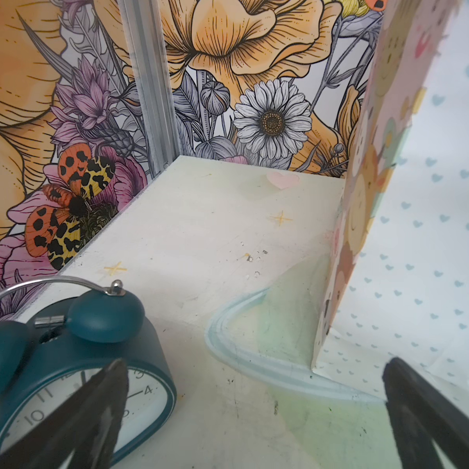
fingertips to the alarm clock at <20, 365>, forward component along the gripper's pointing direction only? 1.7 centimetres.
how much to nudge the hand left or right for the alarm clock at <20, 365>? Left: 10.7 centimetres.
